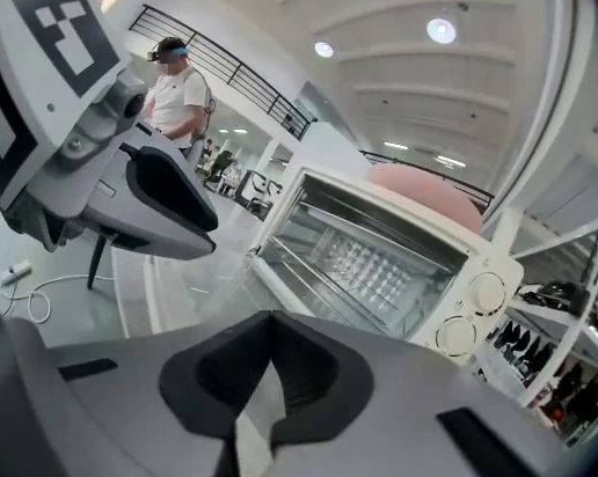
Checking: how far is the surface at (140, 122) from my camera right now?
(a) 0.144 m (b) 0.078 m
b
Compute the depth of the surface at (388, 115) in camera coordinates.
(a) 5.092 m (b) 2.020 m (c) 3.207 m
a
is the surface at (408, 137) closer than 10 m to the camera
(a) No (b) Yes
b
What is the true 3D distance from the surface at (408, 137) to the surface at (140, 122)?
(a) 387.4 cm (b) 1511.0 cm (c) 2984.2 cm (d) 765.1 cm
d
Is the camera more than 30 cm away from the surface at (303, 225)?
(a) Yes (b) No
a
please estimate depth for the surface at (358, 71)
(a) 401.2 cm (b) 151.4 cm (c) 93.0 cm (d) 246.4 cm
a
